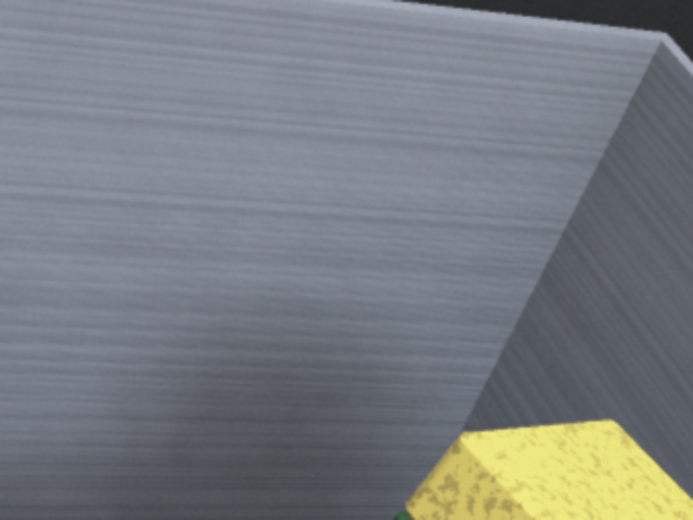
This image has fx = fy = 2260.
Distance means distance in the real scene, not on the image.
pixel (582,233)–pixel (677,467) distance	7.4 centimetres
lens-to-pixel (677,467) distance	58.1 centimetres
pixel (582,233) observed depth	61.9 centimetres
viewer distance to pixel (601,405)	60.8 centimetres
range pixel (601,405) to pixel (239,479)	10.5 centimetres
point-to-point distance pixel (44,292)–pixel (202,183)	4.8 centimetres
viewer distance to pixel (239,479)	63.9 centimetres
